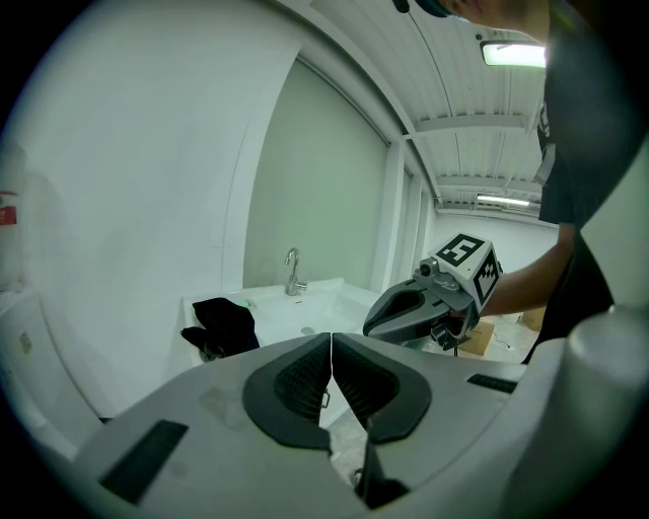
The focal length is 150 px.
**Determine whether the point at x=277, y=170 is positioned farther from the camera than the point at x=400, y=262. (yes/no)**
No.

**What is the Euclidean distance between the point at x=418, y=219 and the point at x=320, y=286, in feet?**
7.8 feet.

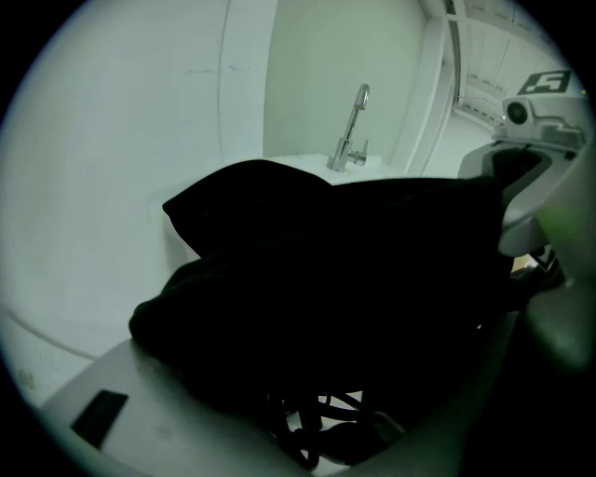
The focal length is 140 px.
**Determine whether the point at x=234, y=151 is positioned farther from the camera than the point at x=381, y=122. (yes/no)**
No.

**What is the Euclidean distance between the point at x=410, y=156 and the point at x=243, y=157, in feet?**
4.9 feet.

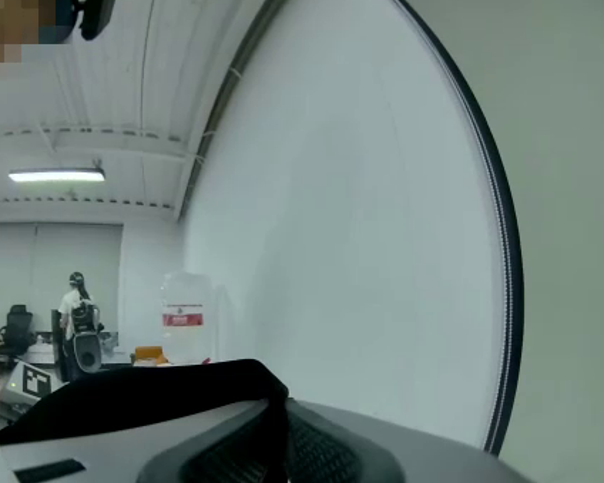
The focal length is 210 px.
**Determine whether the point at x=445, y=297 is positioned farther from the camera than the point at x=416, y=163. (yes/no)**
No.

**What is the Euclidean distance between the point at x=165, y=272 and the point at x=104, y=272, in feet?**
3.7 feet.

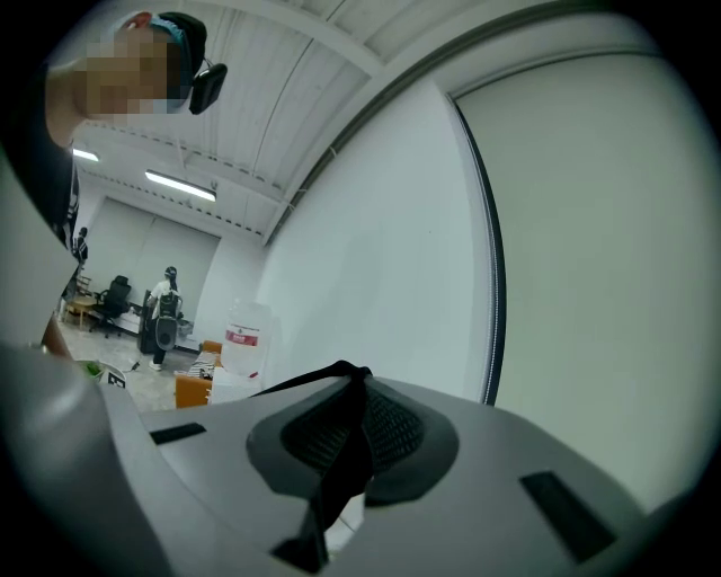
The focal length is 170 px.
**Determine whether the point at x=457, y=213 is positioned farther from the camera than the point at x=215, y=382. (yes/no)**
No.

**What is the Euclidean distance between the point at x=388, y=180 and the point at x=457, y=213, in feet?**
1.0 feet.

